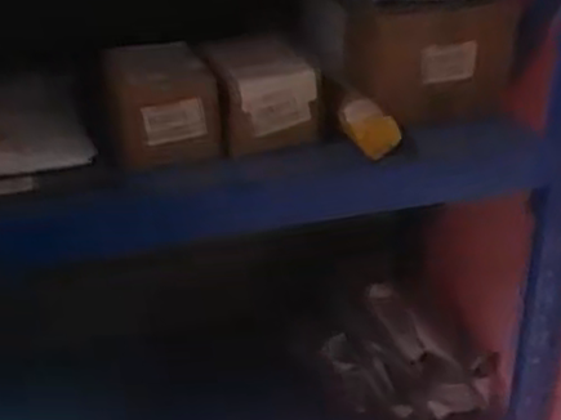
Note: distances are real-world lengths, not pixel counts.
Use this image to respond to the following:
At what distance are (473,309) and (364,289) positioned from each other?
146mm

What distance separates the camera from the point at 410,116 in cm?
97.0

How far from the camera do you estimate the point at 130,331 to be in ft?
4.379

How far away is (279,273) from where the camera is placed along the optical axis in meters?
1.280

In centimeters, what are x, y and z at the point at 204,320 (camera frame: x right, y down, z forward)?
(-10.8, 15.7, 131.1)

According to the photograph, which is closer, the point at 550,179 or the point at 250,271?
the point at 550,179

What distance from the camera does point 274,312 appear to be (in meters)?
1.291

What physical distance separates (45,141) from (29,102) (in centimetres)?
4.1

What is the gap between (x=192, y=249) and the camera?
128.3 centimetres

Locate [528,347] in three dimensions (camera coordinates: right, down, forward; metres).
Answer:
(0.277, 0.154, 1.045)

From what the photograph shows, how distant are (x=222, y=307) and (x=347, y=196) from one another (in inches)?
17.80

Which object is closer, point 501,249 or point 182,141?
point 182,141

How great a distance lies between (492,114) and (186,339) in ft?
1.915

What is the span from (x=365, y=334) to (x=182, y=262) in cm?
27.4

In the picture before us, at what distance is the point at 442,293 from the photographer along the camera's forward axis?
1207 mm

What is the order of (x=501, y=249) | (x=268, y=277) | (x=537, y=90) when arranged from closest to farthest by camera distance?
1. (x=537, y=90)
2. (x=501, y=249)
3. (x=268, y=277)

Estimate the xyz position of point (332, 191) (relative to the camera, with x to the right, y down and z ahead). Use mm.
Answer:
(50, -18, 907)

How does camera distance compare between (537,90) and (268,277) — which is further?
(268,277)

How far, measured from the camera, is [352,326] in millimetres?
1262

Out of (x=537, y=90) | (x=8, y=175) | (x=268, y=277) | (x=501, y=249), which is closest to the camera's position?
(x=8, y=175)

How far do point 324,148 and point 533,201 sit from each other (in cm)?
23.8

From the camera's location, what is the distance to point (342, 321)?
1.265m

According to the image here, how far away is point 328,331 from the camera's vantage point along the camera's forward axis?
1.274m
